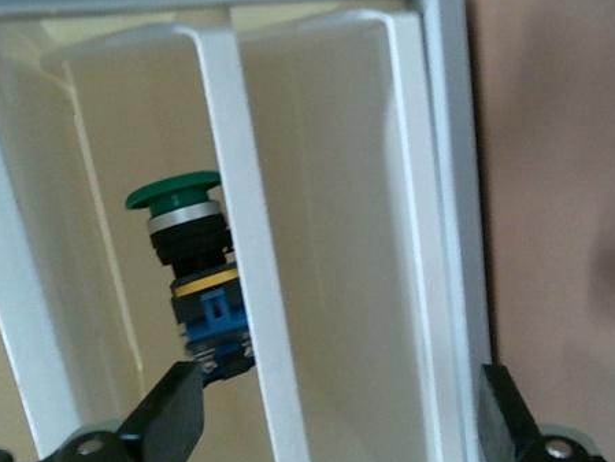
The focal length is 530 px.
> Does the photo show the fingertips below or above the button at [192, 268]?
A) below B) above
A
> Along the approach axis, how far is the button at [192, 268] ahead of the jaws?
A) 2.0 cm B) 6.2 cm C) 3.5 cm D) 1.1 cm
C
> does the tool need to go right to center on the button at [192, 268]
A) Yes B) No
B
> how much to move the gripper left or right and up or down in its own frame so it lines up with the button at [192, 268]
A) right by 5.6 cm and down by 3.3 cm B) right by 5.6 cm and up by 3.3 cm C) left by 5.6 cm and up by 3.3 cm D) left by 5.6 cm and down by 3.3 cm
C
